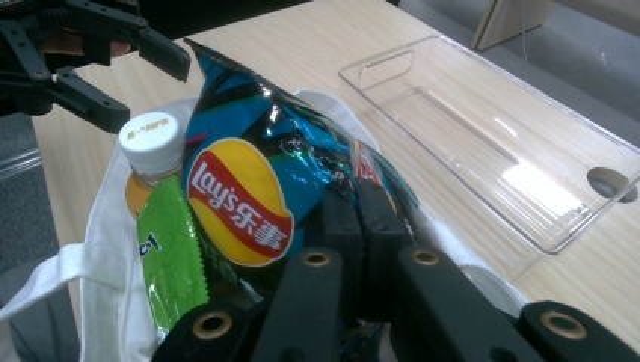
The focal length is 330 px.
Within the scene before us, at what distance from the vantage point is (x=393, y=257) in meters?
0.079

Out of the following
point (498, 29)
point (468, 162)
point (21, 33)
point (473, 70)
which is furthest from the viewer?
point (498, 29)

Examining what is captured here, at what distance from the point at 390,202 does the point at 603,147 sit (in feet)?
1.464

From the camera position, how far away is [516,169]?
37.1 centimetres

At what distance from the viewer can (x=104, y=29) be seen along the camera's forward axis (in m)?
0.232

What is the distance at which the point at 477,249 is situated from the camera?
12.15 inches

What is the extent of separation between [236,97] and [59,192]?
12.46 inches

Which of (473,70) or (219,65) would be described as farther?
(473,70)

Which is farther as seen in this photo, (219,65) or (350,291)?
(219,65)

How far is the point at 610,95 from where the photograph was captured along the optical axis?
57.32 inches

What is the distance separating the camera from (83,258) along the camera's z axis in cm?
18.4

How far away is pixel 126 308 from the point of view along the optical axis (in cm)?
19.2

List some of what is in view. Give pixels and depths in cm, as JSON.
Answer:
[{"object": "chips bag", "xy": [249, 181], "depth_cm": 11.7}]

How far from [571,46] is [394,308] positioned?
86.77 inches

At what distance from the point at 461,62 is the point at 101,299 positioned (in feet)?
1.731

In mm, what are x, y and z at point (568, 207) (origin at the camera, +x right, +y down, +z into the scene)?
(259, 27, 340)

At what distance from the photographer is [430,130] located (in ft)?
1.335

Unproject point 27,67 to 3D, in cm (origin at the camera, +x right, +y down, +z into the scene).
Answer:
(-16.5, -6.5, 18.4)
